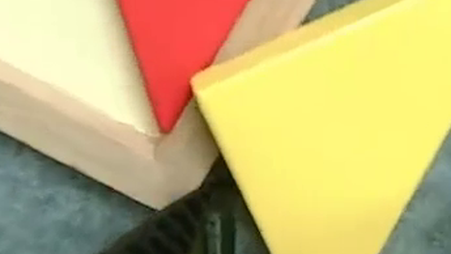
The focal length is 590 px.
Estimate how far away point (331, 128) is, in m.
0.10
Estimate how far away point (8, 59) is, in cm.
11.1
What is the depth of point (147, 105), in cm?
11.4
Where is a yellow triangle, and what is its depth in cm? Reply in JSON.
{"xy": [331, 118], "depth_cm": 10.4}
